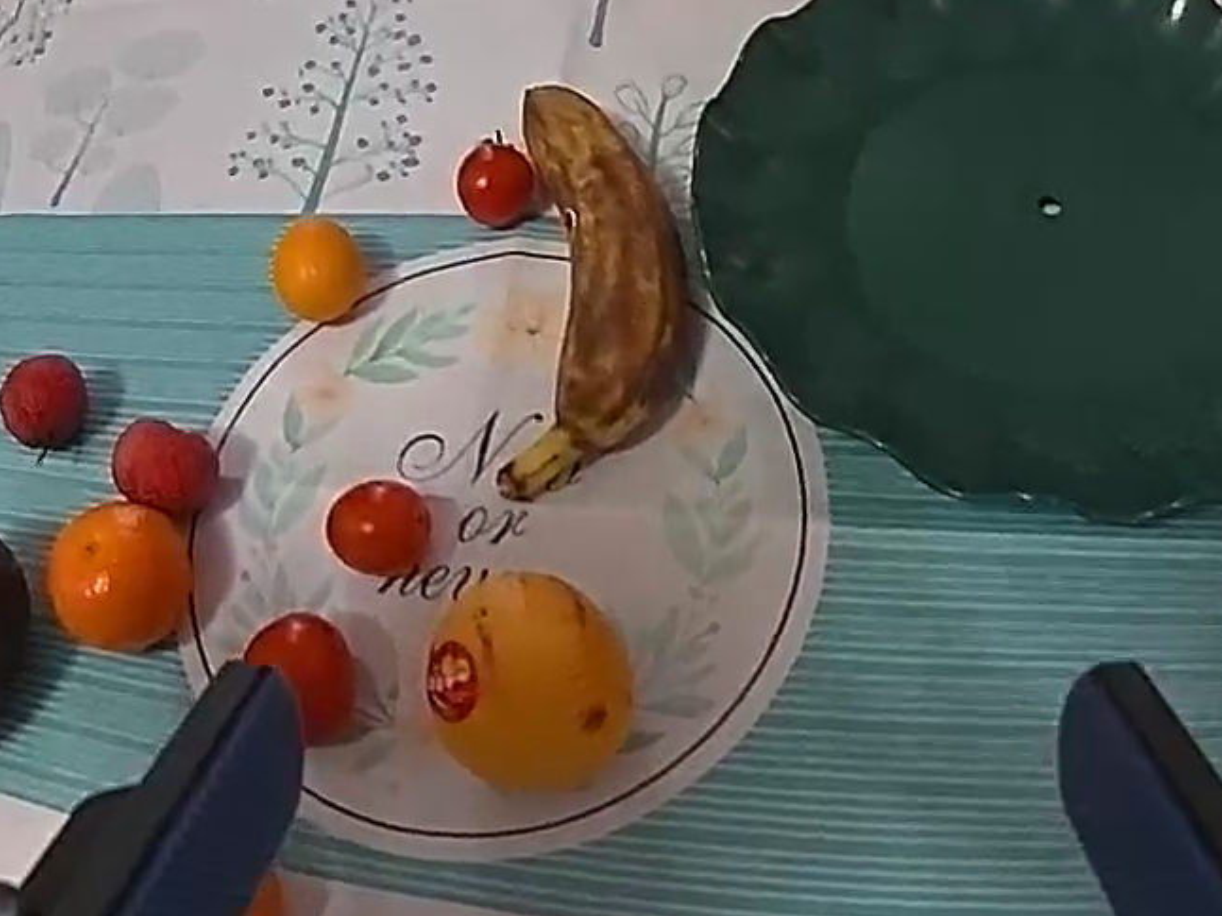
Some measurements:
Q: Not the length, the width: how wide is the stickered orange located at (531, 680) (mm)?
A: 51mm, roughly.
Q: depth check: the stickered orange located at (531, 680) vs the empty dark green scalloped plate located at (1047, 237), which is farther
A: The empty dark green scalloped plate, by depth.
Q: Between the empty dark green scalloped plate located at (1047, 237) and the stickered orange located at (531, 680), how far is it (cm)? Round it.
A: Best guess: 22cm.
